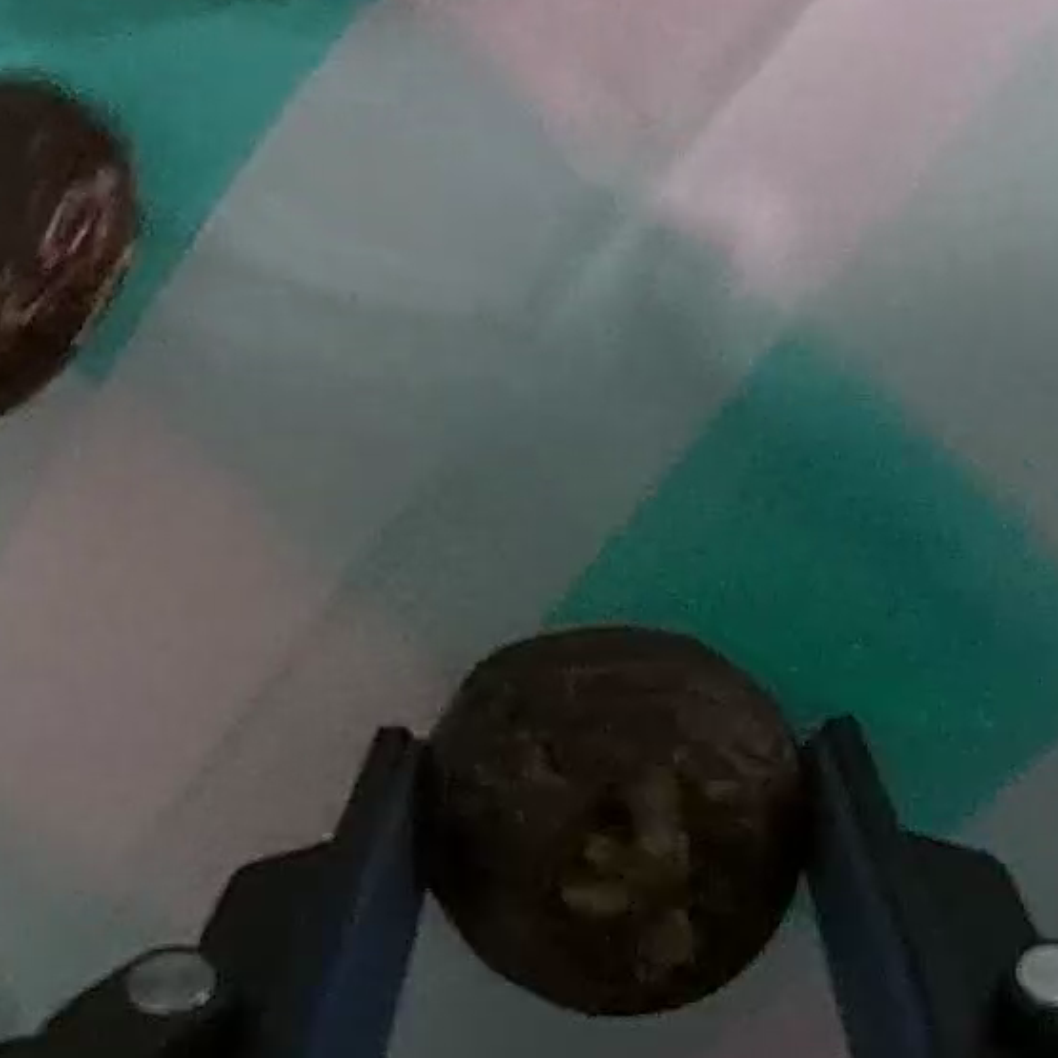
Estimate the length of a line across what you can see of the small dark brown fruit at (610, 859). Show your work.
True span ≈ 4.3 cm
Edge pixels: (606, 1016), (618, 624)
Span in pixels = √((618 - 606)² + (1016 - 624)²) = 392 px
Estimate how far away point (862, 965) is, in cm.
9.0
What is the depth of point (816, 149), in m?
0.14
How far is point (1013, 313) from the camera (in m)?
0.14
